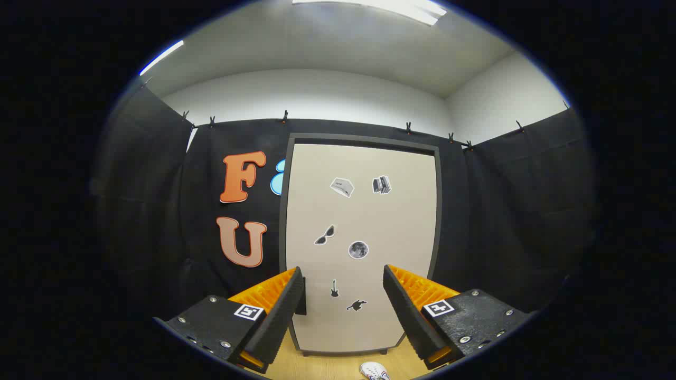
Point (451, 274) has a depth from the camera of 0.96 metres.
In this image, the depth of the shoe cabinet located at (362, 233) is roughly 0.35 metres.
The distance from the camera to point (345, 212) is 0.35 metres.
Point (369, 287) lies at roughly 0.34 metres from the camera.
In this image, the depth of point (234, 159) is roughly 0.81 metres.
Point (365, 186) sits 0.36 metres from the camera.
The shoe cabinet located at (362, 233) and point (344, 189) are 0.11 metres apart.
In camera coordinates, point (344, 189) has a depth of 0.35 metres.
